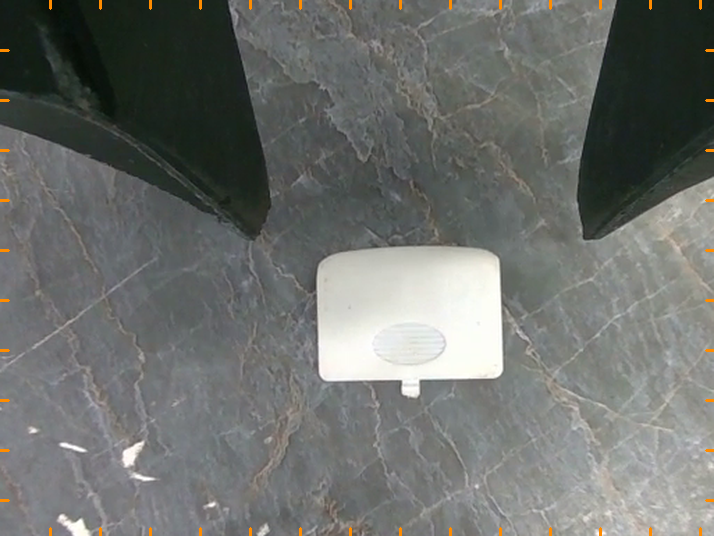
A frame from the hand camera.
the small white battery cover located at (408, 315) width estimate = 5 cm
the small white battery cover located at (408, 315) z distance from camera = 16 cm
